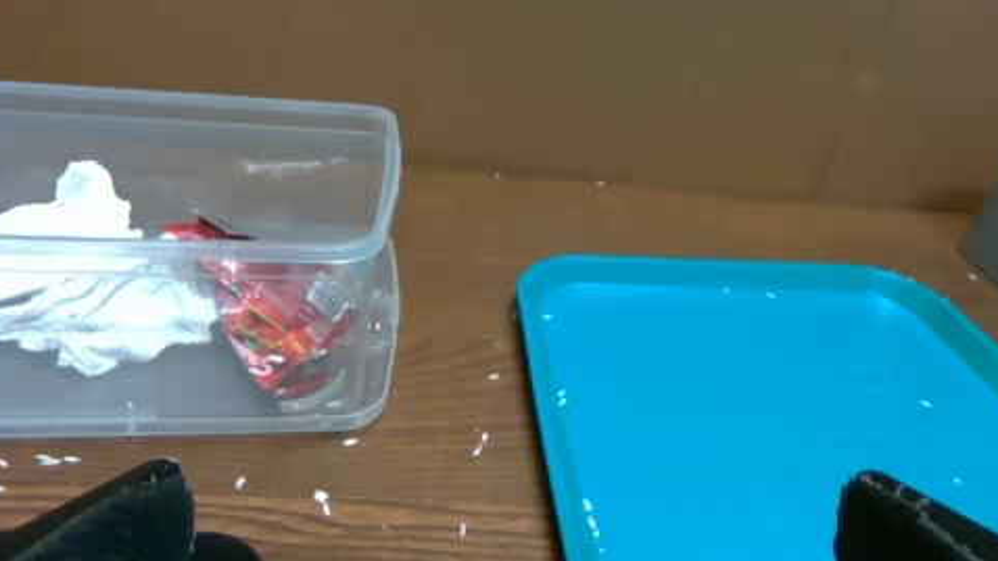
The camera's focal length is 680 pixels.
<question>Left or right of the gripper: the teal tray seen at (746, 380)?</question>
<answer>Right.</answer>
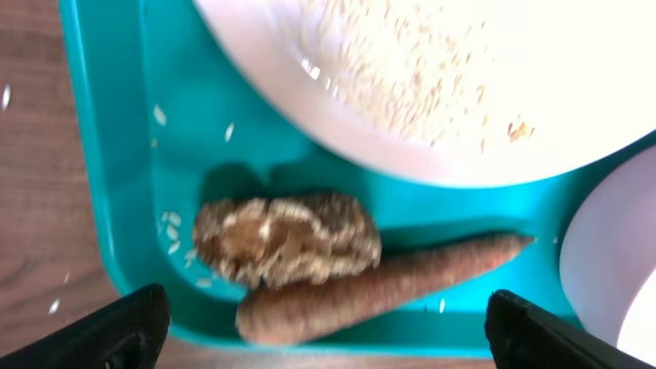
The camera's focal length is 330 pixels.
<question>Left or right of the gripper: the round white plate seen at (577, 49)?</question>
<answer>Right.</answer>
